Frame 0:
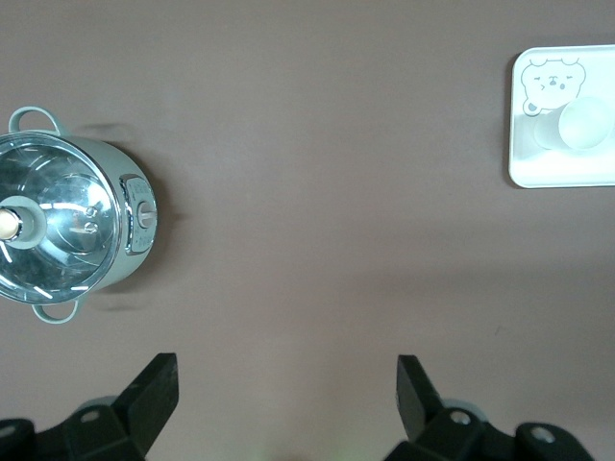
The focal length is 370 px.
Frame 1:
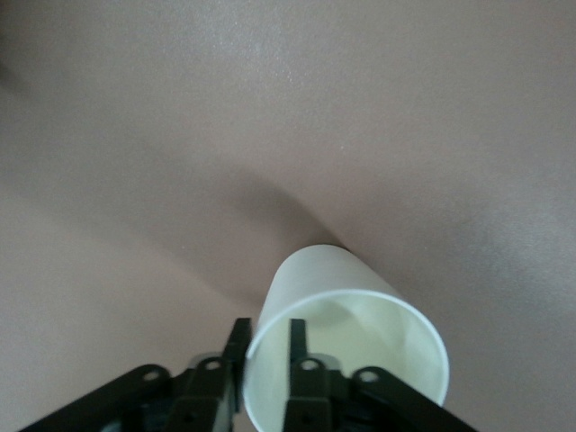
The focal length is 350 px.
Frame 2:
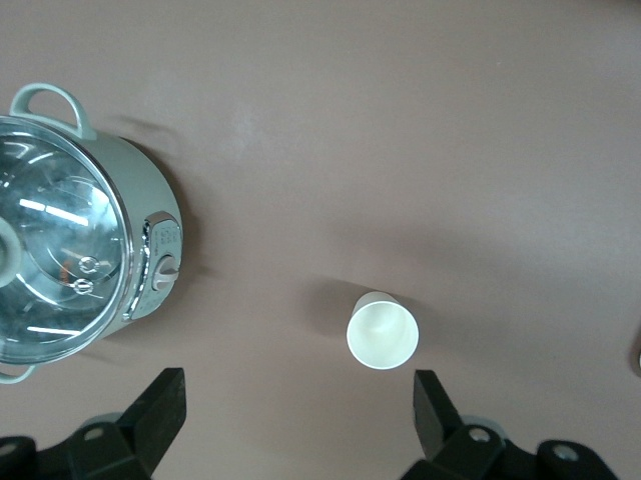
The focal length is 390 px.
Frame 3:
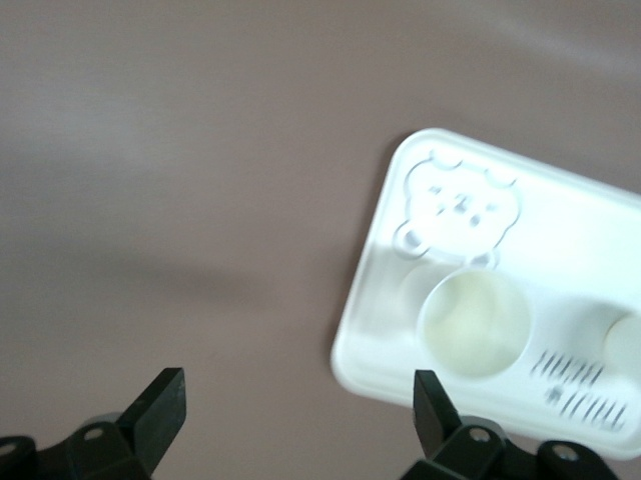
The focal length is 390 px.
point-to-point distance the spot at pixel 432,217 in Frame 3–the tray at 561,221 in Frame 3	11.4 cm
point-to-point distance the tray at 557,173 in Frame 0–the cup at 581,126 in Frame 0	8.0 cm
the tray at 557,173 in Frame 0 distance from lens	61.5 cm
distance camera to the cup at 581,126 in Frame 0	57.0 cm
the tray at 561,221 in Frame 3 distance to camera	32.8 cm
